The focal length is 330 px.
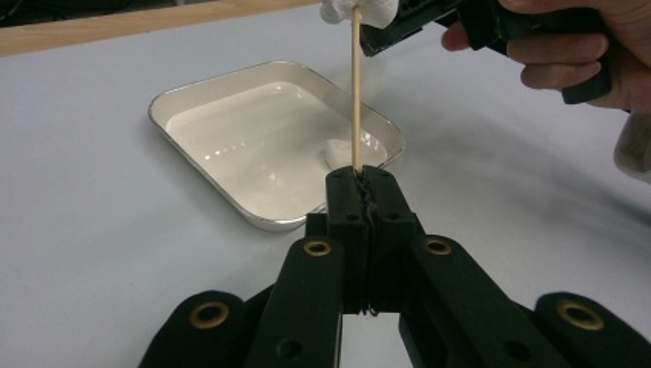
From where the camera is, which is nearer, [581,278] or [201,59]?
[581,278]

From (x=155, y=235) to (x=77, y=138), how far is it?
0.334ft

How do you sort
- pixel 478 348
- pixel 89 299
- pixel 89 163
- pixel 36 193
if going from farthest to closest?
1. pixel 89 163
2. pixel 36 193
3. pixel 89 299
4. pixel 478 348

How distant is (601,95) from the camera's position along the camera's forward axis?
0.671 feet

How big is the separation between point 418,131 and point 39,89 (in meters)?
0.310

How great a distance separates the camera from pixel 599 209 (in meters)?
0.282

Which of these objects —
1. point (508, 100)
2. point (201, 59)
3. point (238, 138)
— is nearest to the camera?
point (238, 138)

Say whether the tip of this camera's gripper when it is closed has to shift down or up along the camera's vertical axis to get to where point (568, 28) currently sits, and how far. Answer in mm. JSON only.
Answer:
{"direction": "up", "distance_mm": 98}

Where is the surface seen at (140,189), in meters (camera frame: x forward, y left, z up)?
(0.207, 0.115, -0.003)

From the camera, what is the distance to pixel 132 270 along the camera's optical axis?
0.171 m

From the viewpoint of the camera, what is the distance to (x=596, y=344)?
1.99 inches

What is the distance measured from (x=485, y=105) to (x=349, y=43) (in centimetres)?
17.8

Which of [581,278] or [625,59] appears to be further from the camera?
[581,278]

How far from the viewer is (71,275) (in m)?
0.164

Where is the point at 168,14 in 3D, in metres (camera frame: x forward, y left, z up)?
(0.417, 0.198, 0.214)

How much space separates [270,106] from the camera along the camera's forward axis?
0.289 meters

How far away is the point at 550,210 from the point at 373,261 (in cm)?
25.4

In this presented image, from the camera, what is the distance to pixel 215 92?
0.905 feet

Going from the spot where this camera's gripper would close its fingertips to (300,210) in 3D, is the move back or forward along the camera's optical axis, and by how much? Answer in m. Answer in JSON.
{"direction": "forward", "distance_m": 0.104}

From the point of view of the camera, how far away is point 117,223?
188 millimetres

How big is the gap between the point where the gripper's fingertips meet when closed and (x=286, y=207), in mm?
110

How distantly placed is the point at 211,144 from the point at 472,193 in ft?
0.668

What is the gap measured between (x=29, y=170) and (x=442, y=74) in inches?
15.82

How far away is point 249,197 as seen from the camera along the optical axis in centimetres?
21.7

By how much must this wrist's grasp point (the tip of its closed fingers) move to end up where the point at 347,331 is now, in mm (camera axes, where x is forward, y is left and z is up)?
(57, -2, -68)

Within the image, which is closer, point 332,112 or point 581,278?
point 581,278

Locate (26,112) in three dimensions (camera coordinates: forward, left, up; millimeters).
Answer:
(232, 210, 50)
